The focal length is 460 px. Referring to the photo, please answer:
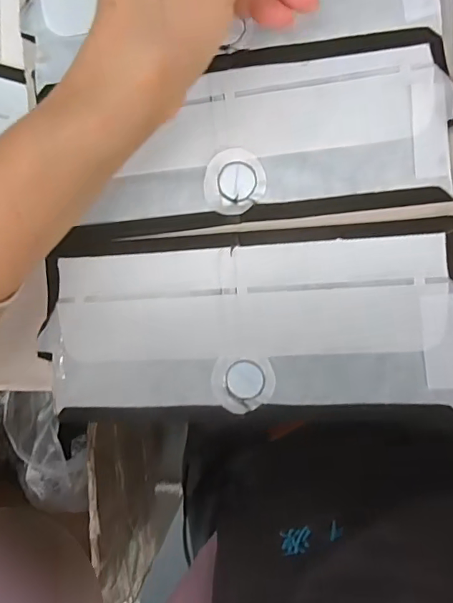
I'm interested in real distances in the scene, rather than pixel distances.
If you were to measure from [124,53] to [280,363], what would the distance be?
176 millimetres

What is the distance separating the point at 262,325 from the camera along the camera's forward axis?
10.48 inches

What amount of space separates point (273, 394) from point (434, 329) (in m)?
0.095

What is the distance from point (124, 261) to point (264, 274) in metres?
0.084

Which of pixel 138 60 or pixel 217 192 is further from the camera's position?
pixel 217 192

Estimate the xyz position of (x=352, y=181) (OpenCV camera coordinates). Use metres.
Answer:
(0.070, -0.067, 0.251)

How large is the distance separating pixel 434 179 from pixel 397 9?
95 mm

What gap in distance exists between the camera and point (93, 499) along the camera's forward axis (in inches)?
14.72

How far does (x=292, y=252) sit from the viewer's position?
10.29 inches

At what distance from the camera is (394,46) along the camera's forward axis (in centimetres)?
24.3

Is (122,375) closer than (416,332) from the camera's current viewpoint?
No

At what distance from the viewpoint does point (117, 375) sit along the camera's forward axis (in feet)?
0.923

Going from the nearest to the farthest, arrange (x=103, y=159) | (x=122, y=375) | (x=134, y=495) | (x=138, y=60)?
(x=138, y=60) → (x=103, y=159) → (x=122, y=375) → (x=134, y=495)

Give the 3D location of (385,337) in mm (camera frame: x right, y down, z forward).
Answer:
(87, 19, 256)

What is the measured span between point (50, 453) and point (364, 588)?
401mm

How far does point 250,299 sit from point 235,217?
0.048 metres

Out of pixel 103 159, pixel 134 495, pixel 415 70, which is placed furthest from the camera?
pixel 134 495

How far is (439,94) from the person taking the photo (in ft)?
0.784

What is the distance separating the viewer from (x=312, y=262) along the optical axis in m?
0.260

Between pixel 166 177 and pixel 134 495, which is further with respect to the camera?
pixel 134 495

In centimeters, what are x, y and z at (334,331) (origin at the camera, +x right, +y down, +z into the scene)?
(6.0, 1.6, 25.9)

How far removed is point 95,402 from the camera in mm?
284

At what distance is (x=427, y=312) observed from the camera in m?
0.252
